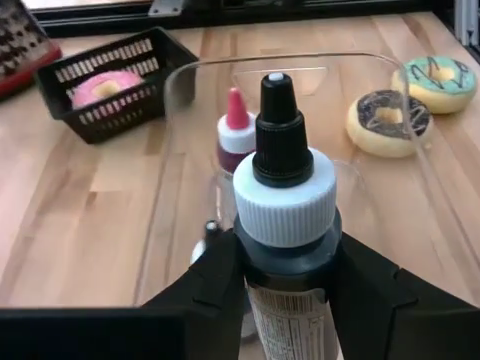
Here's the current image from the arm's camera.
**Question:** Is the doughnut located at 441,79 closer to the image's right edge than to its left edge?
**Answer:** Yes

**Question:** Listing the white cap located at 286,215 and the doughnut by position from left to right, someone accidentally reversed the order. Which ended up last, the white cap located at 286,215 or the doughnut?
**Answer:** The white cap

**Question:** If the photo were read like a map with north at the top, which of the doughnut or the white cap located at 286,215 would be further south?
**Answer:** The white cap

**Question:** If the only one of the doughnut and the white cap located at 286,215 left unmoved is the one nearest the lens, is the doughnut left unmoved?
**Answer:** No

**Question:** If this were one lens of a stereo pair, which would show the larger disparity between left and right images: the white cap located at 286,215 or the doughnut?
**Answer:** The white cap

